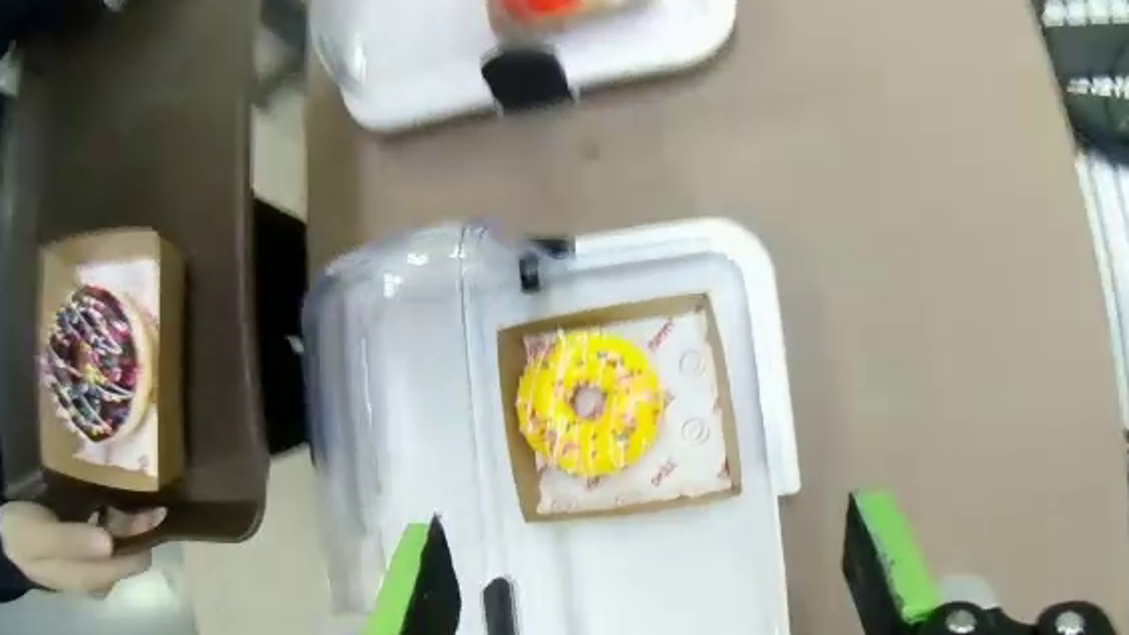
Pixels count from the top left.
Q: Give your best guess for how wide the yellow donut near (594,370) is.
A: 0.09 metres
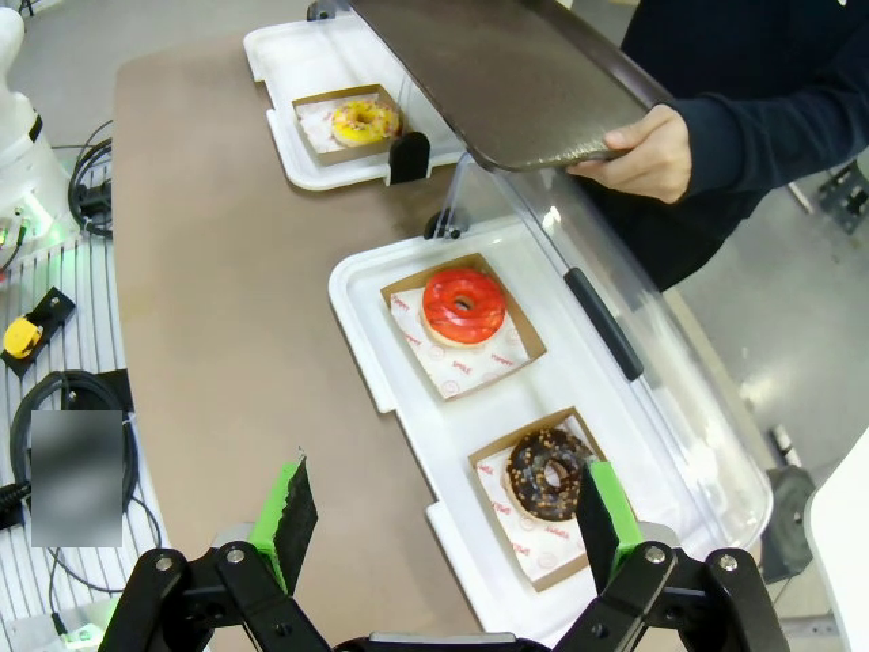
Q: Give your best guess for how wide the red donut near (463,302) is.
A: 0.09 metres
